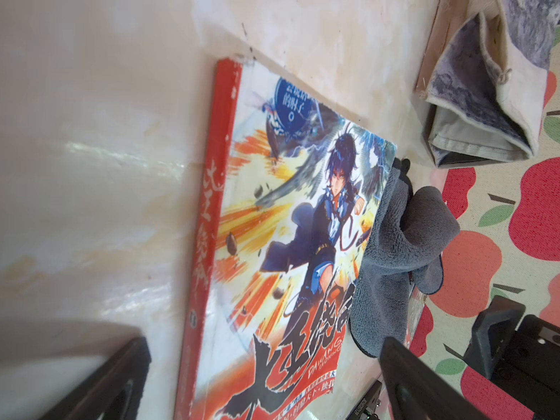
### Panning which way, left or right, would be a mistake if you want the grey cloth at pixel (415,227) centred in the shot?
Left

### If the goal is to get the grey cloth at pixel (415,227) nearer the photo's vertical midline, should I tap its right or left side?
Right

